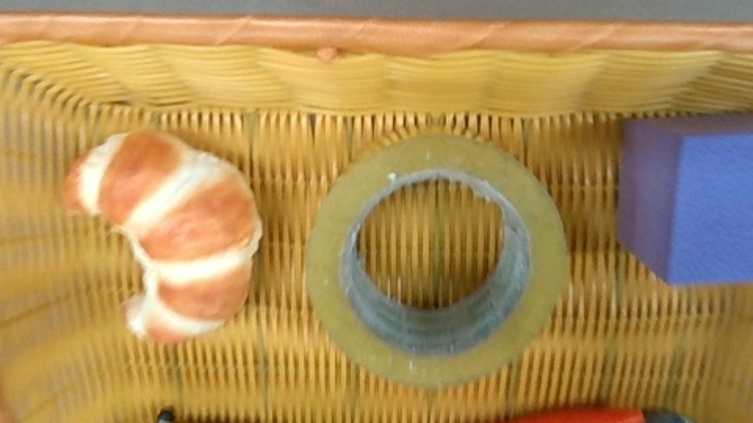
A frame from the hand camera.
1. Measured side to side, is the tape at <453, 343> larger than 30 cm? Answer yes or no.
no
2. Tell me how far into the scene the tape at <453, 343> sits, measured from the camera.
10.9 in
